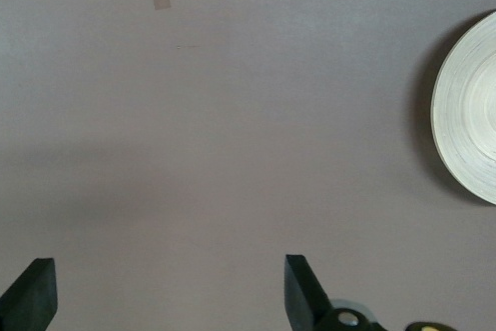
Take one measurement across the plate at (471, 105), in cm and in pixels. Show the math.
Actual size ≈ 23.6 cm
Opposite edges: (472, 28), (472, 191)
Size in pixels = 191 - 28 = 163 px
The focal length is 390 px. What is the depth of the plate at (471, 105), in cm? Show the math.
Distance = focal length * actual size / size in pixels = 390 * 23.6 / 163 = 56.5 cm
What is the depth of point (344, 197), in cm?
59.7
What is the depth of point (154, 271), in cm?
61.8
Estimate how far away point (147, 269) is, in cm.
61.8
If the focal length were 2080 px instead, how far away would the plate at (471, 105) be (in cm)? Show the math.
Distance = focal length * actual size / size in pixels = 2080 * 23.6 / 163 = 301.2 cm
